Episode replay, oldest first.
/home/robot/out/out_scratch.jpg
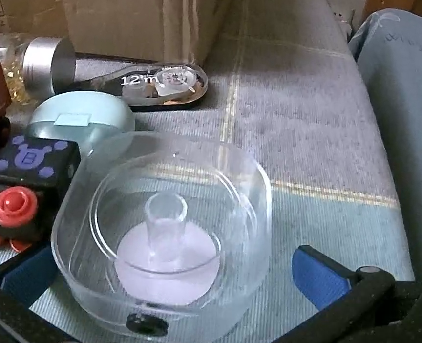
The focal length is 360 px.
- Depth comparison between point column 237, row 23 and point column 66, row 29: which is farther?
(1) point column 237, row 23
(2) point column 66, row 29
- 1
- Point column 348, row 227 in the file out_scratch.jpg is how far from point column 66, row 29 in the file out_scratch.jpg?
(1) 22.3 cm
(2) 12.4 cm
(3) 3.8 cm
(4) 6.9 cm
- 1
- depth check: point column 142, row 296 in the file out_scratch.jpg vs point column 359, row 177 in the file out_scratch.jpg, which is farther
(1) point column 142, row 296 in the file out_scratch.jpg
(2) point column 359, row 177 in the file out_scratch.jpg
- 2
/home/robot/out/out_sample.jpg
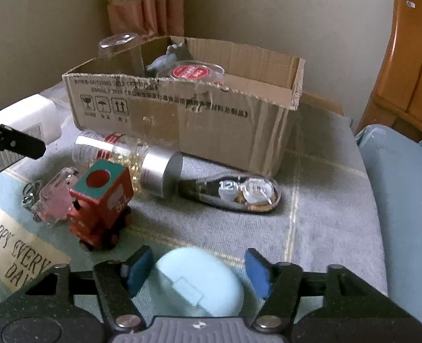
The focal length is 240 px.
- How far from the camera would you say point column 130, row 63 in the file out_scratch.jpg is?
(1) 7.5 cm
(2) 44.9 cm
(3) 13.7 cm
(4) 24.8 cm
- 4
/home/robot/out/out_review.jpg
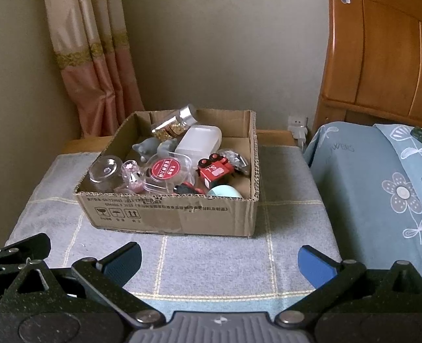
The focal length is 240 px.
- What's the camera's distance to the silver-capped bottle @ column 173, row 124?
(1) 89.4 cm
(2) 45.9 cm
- 2
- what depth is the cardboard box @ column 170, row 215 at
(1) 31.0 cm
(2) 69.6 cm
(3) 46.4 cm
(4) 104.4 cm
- 1
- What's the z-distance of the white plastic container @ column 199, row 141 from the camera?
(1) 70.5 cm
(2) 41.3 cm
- 2
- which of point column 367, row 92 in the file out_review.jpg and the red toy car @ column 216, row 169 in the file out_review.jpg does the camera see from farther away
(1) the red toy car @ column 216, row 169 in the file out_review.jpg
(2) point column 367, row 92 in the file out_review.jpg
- 2
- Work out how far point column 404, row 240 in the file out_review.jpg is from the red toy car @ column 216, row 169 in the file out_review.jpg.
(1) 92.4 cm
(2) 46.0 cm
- 2
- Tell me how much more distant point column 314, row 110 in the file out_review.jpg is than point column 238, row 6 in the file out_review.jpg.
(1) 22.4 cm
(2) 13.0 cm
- 1
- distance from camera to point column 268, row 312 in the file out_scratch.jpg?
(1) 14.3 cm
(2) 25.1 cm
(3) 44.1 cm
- 1
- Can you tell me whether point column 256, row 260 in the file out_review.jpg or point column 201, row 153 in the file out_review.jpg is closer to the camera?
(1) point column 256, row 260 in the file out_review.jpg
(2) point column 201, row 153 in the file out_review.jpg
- 1
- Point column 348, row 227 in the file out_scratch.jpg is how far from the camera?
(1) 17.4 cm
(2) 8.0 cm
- 1
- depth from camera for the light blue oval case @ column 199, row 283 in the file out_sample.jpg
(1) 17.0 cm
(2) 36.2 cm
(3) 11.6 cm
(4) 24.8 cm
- 3
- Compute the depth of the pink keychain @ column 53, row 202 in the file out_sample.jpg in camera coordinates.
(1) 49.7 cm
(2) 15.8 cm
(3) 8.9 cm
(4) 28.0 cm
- 2
